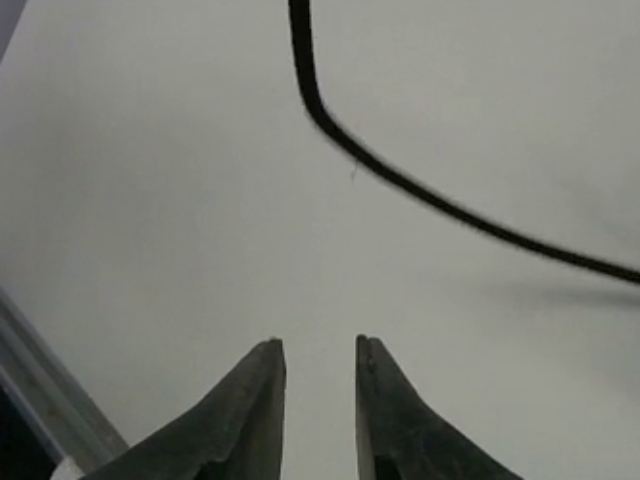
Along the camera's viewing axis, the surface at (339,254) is 13 in out.
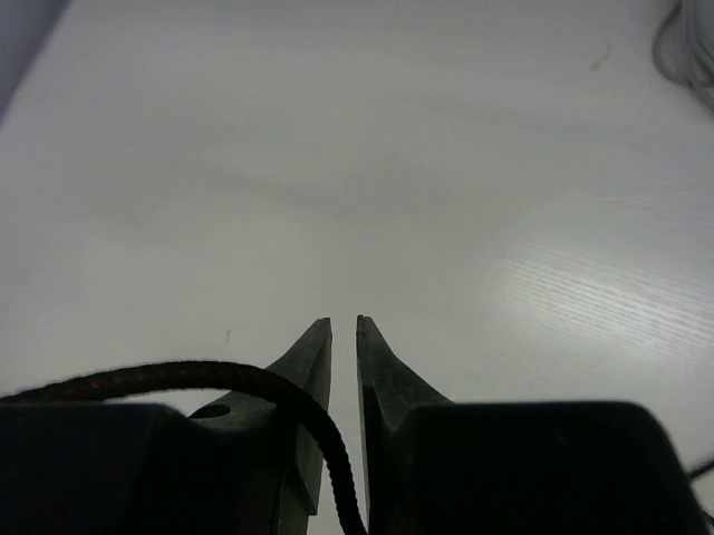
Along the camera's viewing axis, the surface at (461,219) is 14 in out.
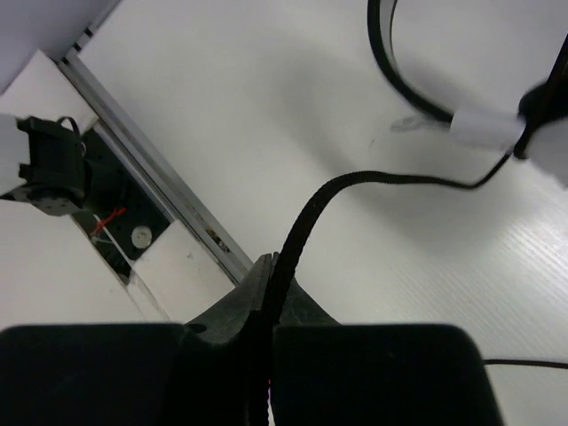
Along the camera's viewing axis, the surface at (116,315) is 17 in out.
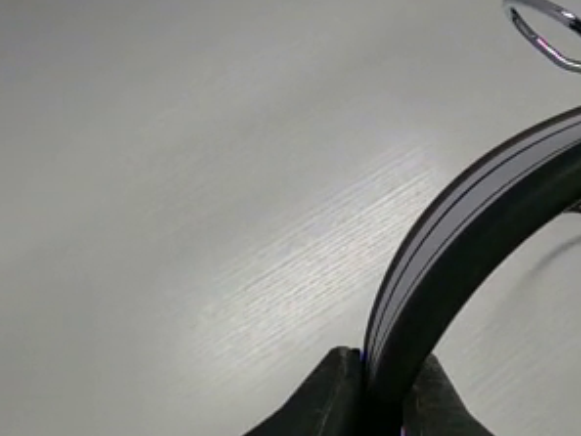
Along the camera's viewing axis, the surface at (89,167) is 21 in out.
